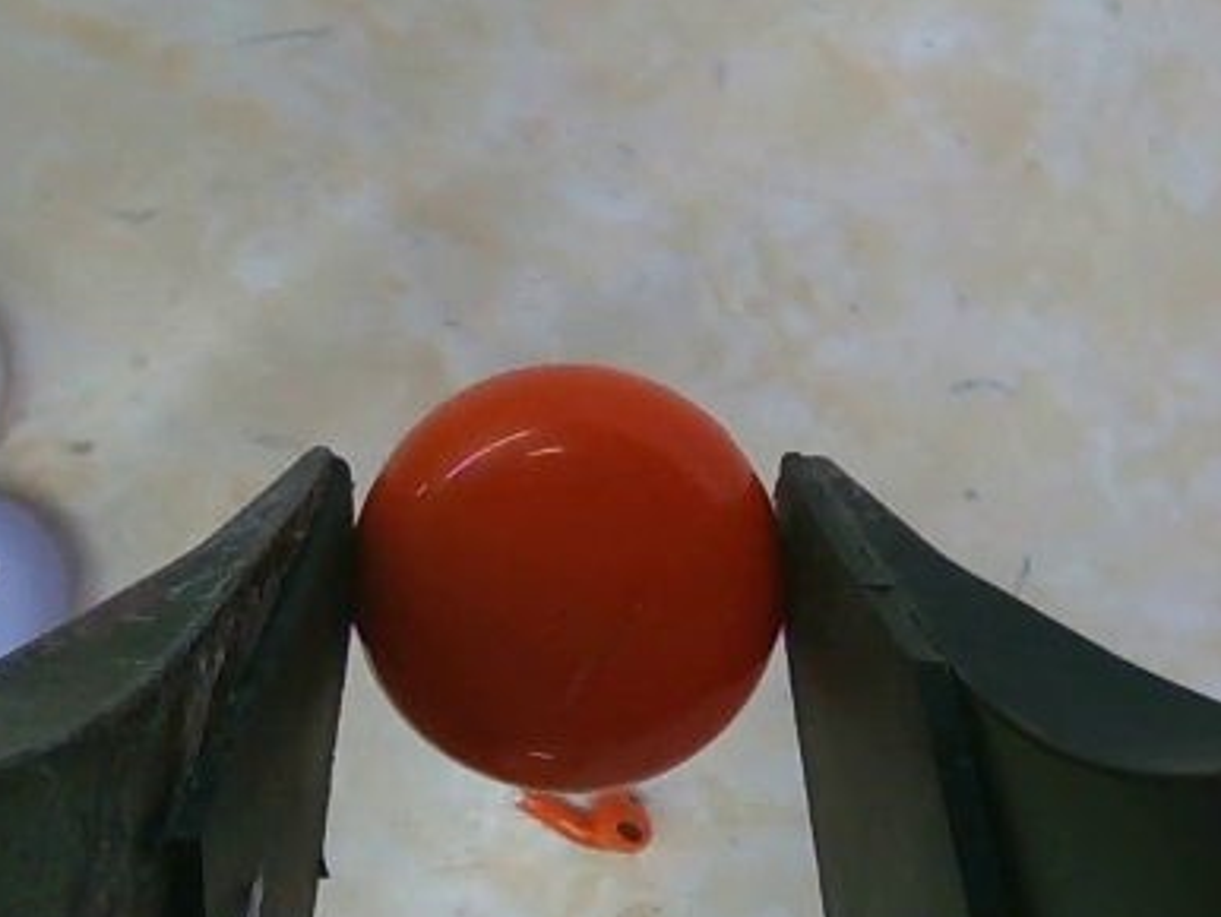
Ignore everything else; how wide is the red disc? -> Roughly 45 mm.
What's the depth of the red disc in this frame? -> Roughly 130 mm.
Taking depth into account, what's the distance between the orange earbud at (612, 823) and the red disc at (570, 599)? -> Roughly 177 mm.
